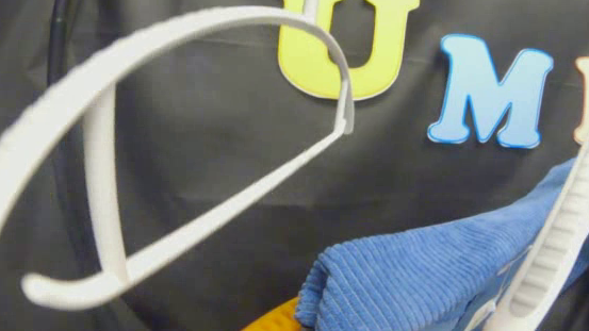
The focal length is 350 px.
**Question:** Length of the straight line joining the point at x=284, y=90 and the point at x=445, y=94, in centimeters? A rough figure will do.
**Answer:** approx. 43 cm

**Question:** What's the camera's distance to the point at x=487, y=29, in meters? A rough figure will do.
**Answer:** approx. 0.75 m

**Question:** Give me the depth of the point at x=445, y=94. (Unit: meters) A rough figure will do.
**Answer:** approx. 0.82 m

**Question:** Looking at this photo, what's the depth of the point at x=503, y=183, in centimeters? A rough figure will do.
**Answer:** approx. 88 cm

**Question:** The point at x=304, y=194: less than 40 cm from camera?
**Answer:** no

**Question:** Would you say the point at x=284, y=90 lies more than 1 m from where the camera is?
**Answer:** no

